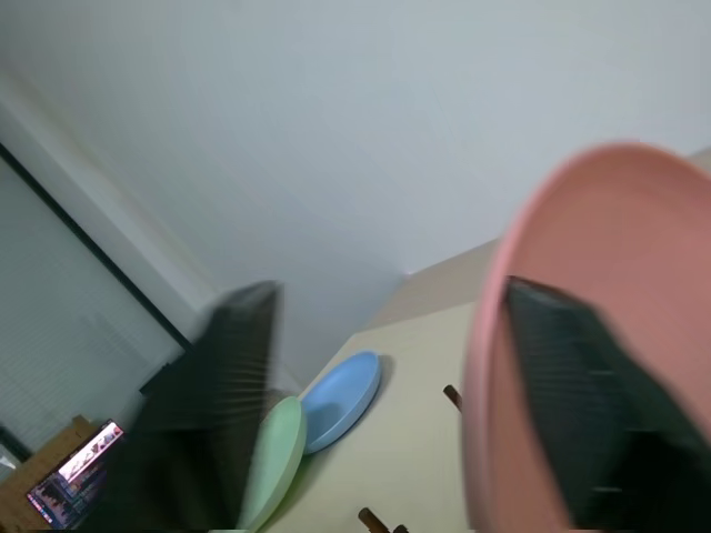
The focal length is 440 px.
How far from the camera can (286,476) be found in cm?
50.5

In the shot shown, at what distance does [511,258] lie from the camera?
106 millimetres

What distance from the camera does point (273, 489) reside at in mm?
493

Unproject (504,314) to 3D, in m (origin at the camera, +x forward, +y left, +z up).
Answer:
(0.096, -0.034, -0.010)

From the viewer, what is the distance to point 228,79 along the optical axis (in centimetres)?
89.4

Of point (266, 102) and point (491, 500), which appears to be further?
point (266, 102)

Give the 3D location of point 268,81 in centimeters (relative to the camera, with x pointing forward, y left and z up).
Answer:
(84.2, 15.5, 35.9)

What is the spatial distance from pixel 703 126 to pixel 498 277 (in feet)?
1.883

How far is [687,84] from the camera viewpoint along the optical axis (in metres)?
0.487

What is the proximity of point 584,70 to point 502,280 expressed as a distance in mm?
559

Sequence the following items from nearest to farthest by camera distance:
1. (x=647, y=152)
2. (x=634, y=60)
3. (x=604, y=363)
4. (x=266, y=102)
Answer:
(x=604, y=363) → (x=647, y=152) → (x=634, y=60) → (x=266, y=102)

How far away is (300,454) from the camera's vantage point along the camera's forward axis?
20.80 inches

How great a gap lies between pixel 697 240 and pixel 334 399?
578 millimetres

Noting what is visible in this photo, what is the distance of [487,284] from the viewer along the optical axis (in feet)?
0.334

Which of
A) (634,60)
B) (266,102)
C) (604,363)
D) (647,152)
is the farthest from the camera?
(266,102)

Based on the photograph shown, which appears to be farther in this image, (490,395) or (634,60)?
(634,60)

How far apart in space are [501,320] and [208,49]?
3.136ft

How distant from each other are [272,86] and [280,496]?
708 mm

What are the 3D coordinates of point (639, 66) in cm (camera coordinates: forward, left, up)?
(50.1, -33.7, 23.4)

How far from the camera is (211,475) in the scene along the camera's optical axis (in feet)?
0.219

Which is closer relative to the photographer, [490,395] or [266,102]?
[490,395]

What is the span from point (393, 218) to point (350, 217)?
109 millimetres

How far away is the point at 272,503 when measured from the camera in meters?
0.496
